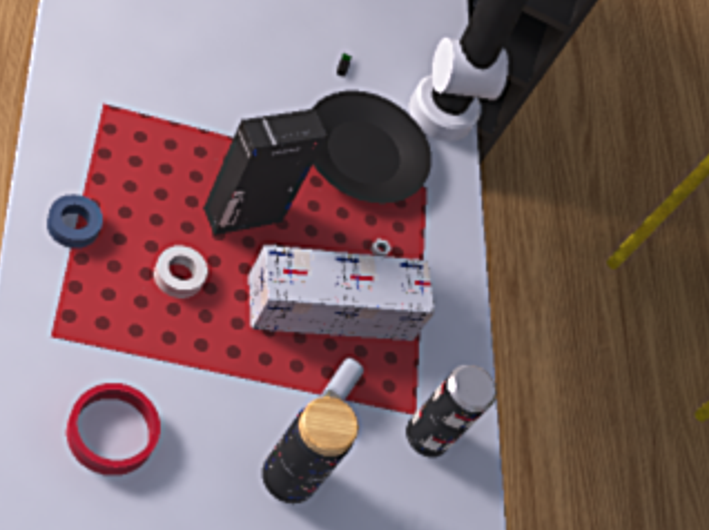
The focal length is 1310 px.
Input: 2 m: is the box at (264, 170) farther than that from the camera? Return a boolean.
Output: False
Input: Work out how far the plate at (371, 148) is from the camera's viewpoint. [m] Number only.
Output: 1.62
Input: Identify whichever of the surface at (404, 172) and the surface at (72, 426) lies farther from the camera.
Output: surface at (404, 172)
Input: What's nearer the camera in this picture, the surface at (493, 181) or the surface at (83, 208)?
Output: surface at (83, 208)
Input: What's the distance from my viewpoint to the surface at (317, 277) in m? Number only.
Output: 1.42
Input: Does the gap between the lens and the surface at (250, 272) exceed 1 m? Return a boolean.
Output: True
